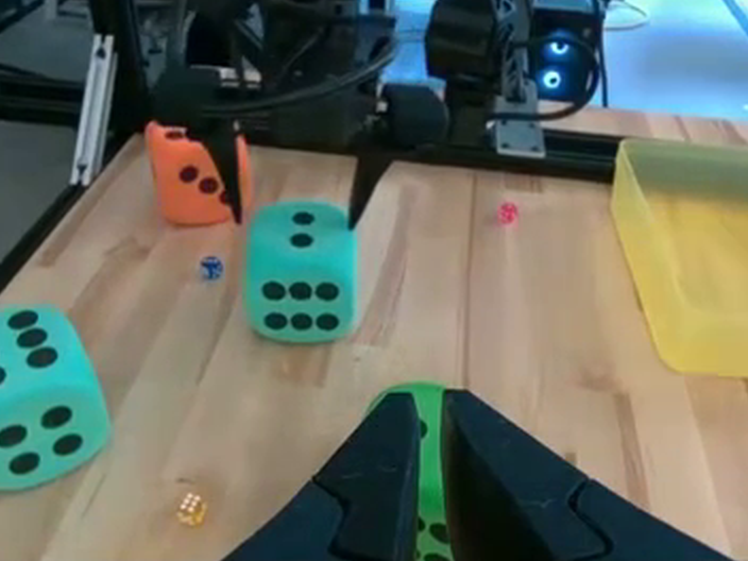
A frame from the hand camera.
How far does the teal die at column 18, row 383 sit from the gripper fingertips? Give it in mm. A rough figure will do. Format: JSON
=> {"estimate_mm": 341}
